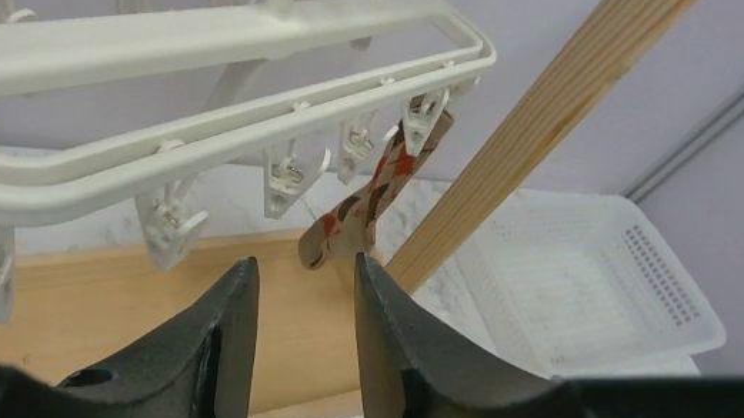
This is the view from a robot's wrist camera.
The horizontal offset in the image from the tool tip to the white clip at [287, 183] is 1 centimetre to the left.
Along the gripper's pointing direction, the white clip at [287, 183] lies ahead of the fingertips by 10 centimetres.
